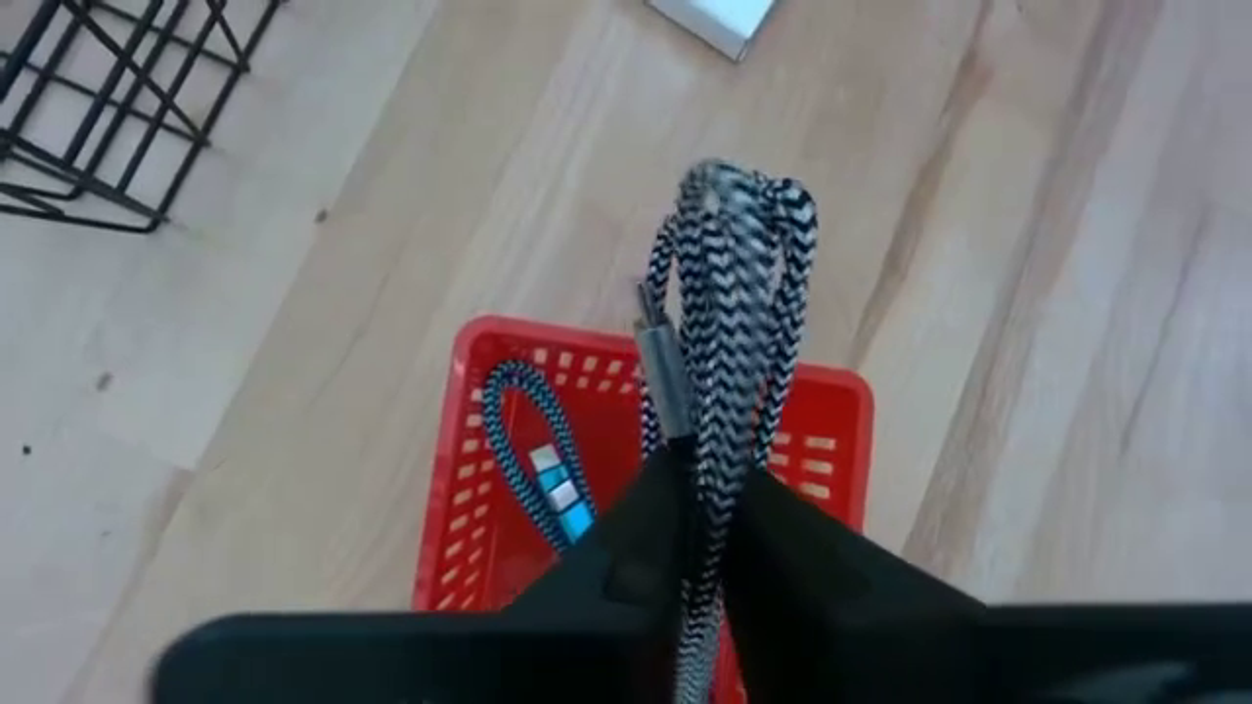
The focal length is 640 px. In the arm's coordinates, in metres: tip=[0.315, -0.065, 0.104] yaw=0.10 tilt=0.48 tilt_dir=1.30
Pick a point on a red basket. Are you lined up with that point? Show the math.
Red basket: pixel (484, 558)
Where the gripper would land: (606, 444)
Offset right in the picture ≈ -0.039 m
Offset up in the picture ≈ -0.033 m
Picture right, in the arm's axes = (cos(yaw), sin(yaw)) = (cos(0.10), sin(0.10)) = (0.995, 0.100)
Picture up, in the arm's axes = (-sin(yaw), cos(yaw)) = (-0.100, 0.995)
Move = offset right × picture right + offset up × picture up = -0.039 × (0.995, 0.100) + (-0.033) × (-0.100, 0.995) = (-0.036, -0.037) m
Goal = tip + move = (0.315, -0.065) + (-0.036, -0.037) = (0.279, -0.102) m
Length of the move = √((-0.036)² + (-0.037)²) = 0.052 m
Lined up (within 0.02 m)? 0.052 ≥ 0.02, so no
